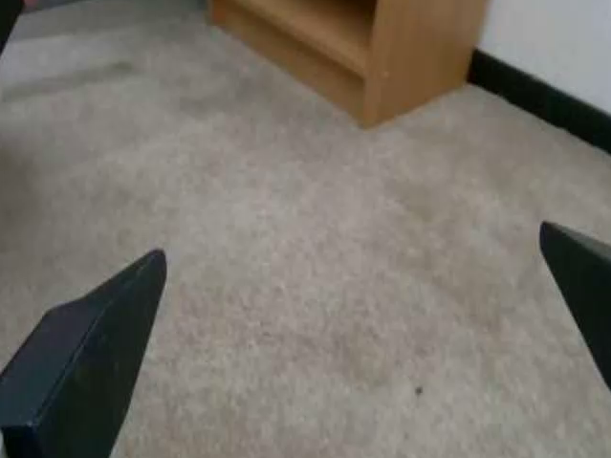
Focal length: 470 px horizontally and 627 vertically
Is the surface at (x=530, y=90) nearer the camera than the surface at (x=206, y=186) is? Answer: No
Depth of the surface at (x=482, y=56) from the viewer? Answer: 33.5 in
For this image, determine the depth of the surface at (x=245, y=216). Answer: 19.8 in
